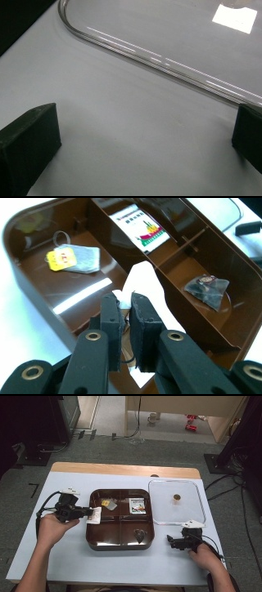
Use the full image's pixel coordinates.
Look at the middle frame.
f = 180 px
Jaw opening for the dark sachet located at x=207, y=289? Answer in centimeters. 4.8
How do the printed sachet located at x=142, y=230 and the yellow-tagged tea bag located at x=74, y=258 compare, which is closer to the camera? yellow-tagged tea bag
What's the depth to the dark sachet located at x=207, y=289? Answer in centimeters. 25.2
